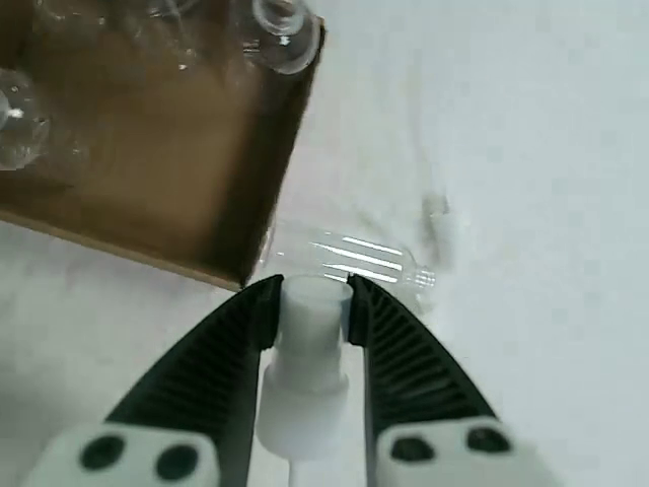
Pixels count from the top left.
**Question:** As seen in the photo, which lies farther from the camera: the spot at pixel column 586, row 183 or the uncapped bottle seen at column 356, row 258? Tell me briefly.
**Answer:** The more distant is the spot at pixel column 586, row 183.

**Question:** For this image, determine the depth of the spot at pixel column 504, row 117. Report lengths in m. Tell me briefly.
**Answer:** Looks like 0.35 m.

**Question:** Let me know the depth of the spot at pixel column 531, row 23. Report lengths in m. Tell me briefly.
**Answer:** I'd say 0.35 m.

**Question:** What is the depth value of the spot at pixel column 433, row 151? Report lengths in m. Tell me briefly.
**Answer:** Maybe 0.33 m.

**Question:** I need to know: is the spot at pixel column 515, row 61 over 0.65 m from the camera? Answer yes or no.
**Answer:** no

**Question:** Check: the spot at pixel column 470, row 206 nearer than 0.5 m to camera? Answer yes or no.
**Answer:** yes

